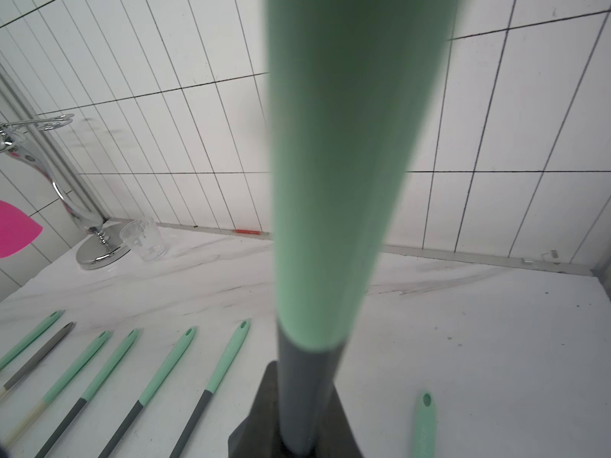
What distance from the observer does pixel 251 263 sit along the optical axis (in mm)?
516

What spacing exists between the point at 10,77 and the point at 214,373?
0.83 meters

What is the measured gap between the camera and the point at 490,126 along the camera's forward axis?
341 millimetres

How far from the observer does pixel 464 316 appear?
364 millimetres

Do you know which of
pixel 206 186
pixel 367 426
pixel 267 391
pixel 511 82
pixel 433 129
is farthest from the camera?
pixel 206 186

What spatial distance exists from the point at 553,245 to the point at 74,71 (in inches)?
36.69

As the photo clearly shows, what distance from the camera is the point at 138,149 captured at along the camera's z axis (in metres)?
0.59

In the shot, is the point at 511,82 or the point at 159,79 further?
the point at 159,79

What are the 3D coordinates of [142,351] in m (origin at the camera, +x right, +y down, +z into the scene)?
(-0.266, 0.186, 0.405)

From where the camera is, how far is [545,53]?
0.29 metres

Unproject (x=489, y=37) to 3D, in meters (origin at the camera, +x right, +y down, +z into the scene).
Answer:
(0.204, -0.199, 0.292)

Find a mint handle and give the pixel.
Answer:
[336, 178]

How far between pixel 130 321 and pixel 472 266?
1.975 feet

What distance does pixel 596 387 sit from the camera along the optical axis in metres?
0.28

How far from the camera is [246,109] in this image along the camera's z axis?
44.0 centimetres

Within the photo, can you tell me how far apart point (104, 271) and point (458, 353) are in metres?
0.71

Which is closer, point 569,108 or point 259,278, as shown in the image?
point 569,108

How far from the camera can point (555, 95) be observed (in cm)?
30.4
